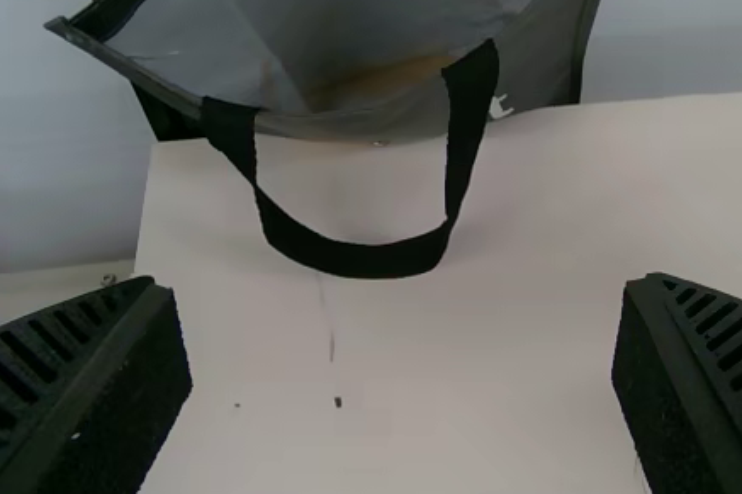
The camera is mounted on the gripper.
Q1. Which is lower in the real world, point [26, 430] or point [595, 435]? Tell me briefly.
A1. Of point [26, 430] and point [595, 435], point [595, 435] is lower.

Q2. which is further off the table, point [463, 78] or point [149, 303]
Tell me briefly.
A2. The one that's higher is point [149, 303].

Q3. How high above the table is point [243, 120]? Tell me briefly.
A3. Relative to the table, the height of point [243, 120] is 6.4 inches.

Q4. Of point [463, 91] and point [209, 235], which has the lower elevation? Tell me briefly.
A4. Of point [463, 91] and point [209, 235], point [209, 235] is lower.

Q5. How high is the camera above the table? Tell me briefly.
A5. The camera is 14.7 inches above the table.

